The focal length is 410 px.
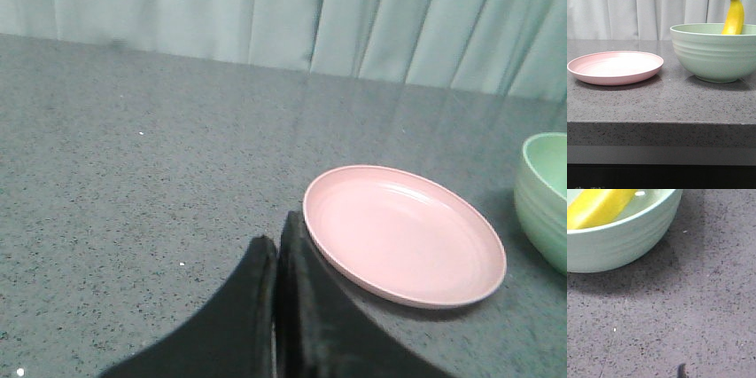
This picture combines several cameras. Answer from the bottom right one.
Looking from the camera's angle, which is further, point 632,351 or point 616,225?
point 632,351

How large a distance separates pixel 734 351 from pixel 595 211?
0.621 feet

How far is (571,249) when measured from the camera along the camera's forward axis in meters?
0.334

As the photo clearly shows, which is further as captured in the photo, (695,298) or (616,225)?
(695,298)

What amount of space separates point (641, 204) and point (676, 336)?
0.567 ft

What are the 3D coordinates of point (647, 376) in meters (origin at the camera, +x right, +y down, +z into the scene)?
(-0.012, 0.078, 0.338)

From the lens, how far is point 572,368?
13.66 inches

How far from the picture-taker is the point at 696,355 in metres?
0.349

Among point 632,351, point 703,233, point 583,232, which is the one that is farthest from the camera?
point 703,233

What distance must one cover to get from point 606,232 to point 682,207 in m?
0.183

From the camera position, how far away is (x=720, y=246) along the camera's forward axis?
0.438 m

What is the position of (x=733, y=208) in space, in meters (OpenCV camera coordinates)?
(0.084, -0.088, 0.479)

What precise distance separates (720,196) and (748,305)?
168 millimetres

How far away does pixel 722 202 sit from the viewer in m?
0.487

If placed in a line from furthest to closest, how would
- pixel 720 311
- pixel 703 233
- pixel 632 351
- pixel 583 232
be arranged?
pixel 703 233 > pixel 720 311 > pixel 632 351 > pixel 583 232

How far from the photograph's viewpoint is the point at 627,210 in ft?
1.513

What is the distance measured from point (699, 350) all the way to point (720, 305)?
0.054 metres

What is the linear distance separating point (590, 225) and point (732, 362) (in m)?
0.188

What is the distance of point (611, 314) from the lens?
15.12 inches

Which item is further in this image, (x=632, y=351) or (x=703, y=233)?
(x=703, y=233)

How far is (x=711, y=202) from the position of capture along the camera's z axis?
48.8cm

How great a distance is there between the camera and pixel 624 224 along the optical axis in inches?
12.73

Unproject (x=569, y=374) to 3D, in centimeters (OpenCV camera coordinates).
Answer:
(-7.8, 7.7, 34.3)
